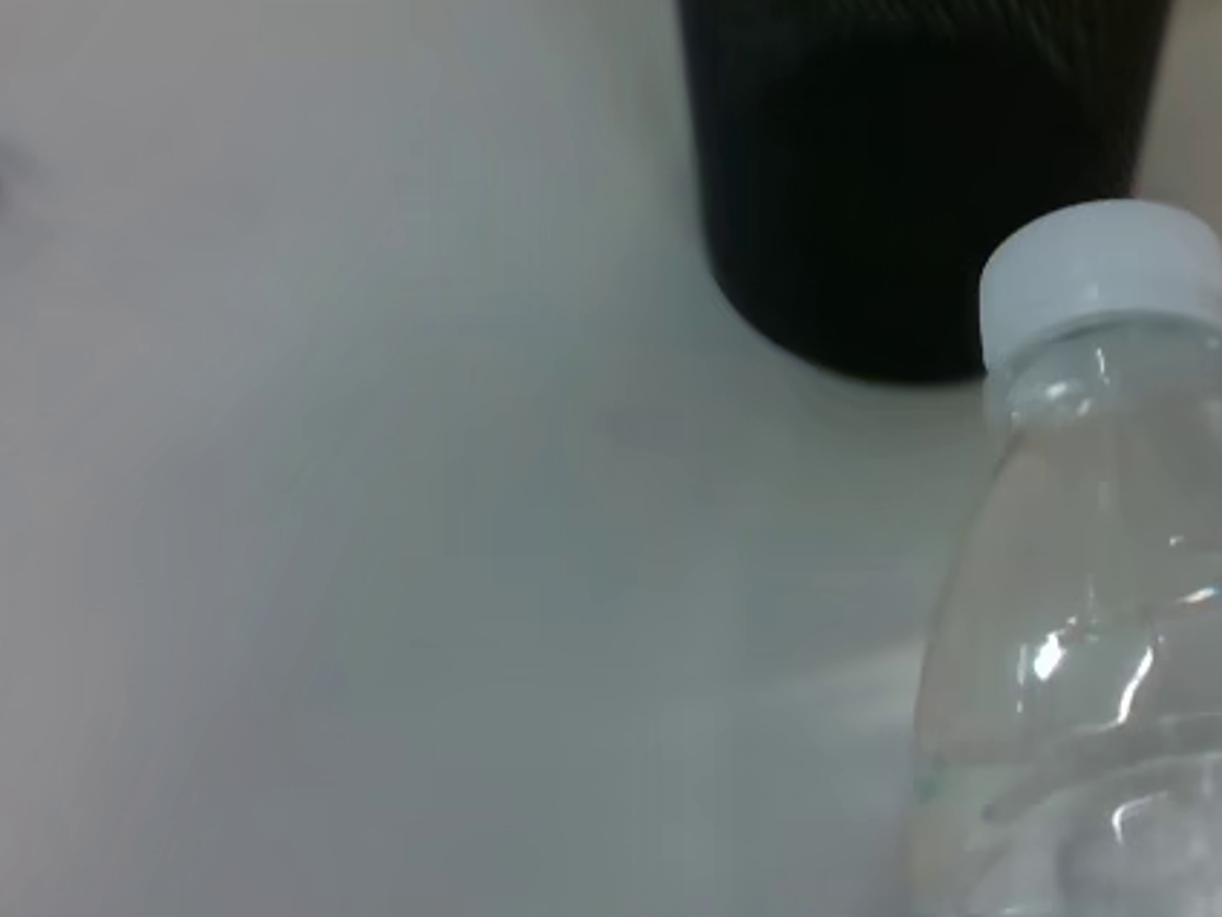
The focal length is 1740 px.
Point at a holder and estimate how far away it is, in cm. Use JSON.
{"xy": [920, 50], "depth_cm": 24.1}
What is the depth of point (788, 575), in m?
0.289
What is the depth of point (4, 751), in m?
0.277
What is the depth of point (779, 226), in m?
0.287
